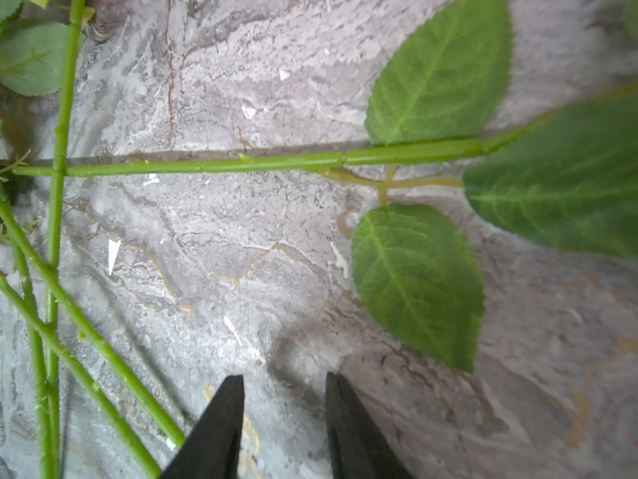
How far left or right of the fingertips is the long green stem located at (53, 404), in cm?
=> left 13.8
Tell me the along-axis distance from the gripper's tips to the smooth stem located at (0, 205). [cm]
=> 8.8
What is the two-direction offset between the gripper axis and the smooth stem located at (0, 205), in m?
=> left 0.175 and up 0.031
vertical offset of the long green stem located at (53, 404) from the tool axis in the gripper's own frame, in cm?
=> down 6.5
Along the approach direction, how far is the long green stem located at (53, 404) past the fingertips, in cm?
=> 3.5
